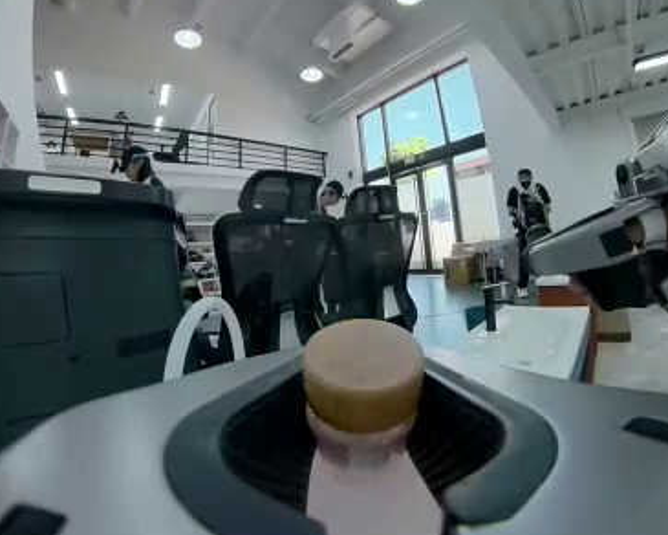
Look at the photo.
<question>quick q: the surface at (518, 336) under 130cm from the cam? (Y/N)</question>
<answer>Y</answer>
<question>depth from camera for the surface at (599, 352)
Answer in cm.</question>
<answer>172.9</answer>
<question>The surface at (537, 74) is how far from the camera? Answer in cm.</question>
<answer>192.1</answer>
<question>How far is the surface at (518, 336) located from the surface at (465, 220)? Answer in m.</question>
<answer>4.558</answer>
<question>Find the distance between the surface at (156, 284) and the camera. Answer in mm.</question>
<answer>556</answer>
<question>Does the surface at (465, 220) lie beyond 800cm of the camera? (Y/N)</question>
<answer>N</answer>
